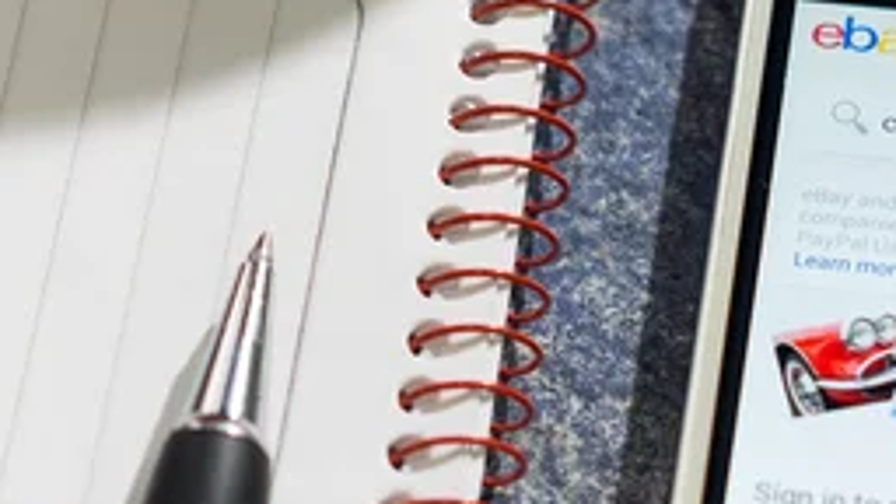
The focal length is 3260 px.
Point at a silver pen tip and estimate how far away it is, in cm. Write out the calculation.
Pixel: (239, 348)
Edge pixels: (225, 418), (264, 236)
Size in pixels = sqrt((264 - 225)**2 + (418 - 236)**2) = 186 px
Real size ~ 1.8 cm
Depth = focal length * real size / size in pixels = 3260 * 1.8 / 186 = 31.5 cm
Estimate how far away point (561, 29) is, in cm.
34.4
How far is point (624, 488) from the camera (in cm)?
32.7
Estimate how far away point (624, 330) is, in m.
0.333
